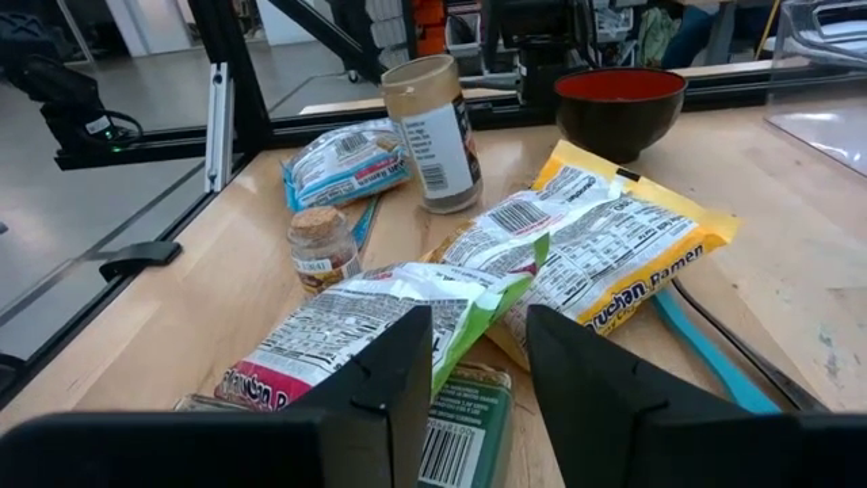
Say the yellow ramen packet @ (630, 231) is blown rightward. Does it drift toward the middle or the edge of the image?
the edge
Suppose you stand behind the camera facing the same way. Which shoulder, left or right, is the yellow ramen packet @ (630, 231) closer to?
right
